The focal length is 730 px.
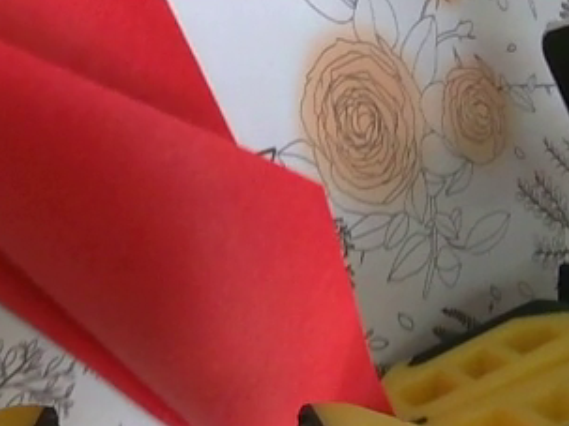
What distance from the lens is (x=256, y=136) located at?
0.151m

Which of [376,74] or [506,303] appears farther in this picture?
[506,303]

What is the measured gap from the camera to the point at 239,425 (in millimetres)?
131

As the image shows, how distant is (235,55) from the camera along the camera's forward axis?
0.149 meters

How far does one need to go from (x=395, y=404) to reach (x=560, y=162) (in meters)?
0.108

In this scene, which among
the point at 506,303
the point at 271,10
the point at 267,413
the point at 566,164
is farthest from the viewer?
the point at 566,164

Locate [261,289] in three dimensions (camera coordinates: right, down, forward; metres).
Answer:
(-0.004, 0.013, 0.127)

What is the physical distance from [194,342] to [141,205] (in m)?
0.025

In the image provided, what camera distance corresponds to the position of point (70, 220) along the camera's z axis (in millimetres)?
113

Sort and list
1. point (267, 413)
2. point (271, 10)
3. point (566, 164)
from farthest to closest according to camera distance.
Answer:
1. point (566, 164)
2. point (271, 10)
3. point (267, 413)

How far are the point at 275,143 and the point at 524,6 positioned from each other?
10.7cm

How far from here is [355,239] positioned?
167mm

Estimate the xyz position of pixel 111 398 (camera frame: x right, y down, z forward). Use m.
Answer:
(-0.030, 0.032, 0.125)

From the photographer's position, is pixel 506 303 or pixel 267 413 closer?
pixel 267 413

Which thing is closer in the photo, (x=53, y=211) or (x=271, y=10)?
(x=53, y=211)

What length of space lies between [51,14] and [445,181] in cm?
10.8

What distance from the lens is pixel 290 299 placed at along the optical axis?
13.1cm

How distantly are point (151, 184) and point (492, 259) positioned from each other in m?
0.112

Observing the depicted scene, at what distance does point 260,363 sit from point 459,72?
0.105 metres

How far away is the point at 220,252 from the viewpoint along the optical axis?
123mm

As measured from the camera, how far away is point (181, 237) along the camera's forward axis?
12.0cm

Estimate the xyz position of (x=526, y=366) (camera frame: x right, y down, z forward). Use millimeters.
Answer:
(45, 29, 148)

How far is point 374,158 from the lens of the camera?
17.4 cm
